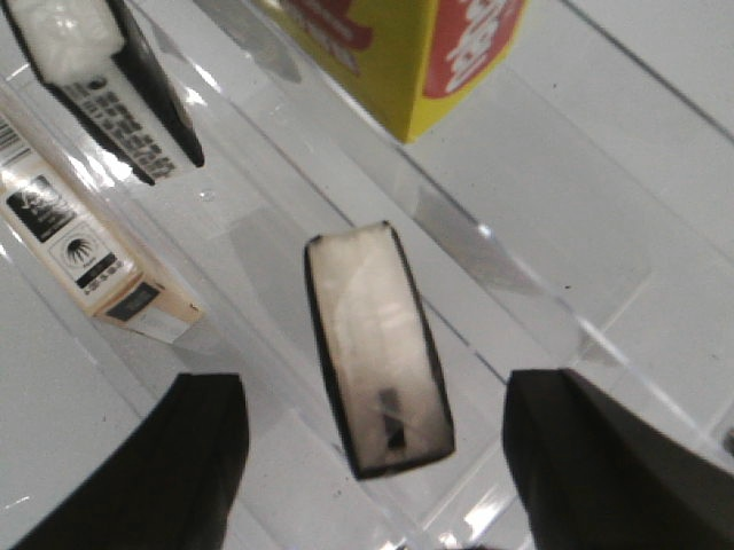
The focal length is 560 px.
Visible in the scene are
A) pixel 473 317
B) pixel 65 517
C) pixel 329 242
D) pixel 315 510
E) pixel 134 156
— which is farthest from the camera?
pixel 473 317

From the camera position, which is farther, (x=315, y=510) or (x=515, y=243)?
(x=515, y=243)

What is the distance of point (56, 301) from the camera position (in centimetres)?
27.7

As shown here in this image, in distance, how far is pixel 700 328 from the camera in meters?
0.289

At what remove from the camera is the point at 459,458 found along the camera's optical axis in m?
0.268

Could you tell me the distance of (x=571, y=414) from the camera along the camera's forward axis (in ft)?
0.320

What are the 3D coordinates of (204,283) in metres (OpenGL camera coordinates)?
(-0.078, -0.011, -0.279)

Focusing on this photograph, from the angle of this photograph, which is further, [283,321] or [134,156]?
[283,321]

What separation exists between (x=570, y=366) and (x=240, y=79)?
22.9 centimetres

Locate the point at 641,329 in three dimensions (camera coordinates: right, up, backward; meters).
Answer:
(0.141, -0.034, -0.288)

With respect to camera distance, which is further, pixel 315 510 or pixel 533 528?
pixel 315 510

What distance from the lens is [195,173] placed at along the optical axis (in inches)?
11.52

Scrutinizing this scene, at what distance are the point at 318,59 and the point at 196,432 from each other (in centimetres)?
11.5

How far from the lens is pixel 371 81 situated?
149 millimetres

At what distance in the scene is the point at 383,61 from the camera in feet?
0.441

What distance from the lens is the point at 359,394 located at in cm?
12.8

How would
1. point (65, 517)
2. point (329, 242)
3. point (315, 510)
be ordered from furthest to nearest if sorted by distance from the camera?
1. point (315, 510)
2. point (329, 242)
3. point (65, 517)

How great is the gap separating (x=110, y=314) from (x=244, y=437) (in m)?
0.108

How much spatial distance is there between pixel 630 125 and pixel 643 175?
30 mm

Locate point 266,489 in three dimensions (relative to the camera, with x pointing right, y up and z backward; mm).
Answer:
(-45, -105, -261)

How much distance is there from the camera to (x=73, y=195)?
0.661 feet

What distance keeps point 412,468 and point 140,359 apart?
0.188 m

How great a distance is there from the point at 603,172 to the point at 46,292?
11.54 inches
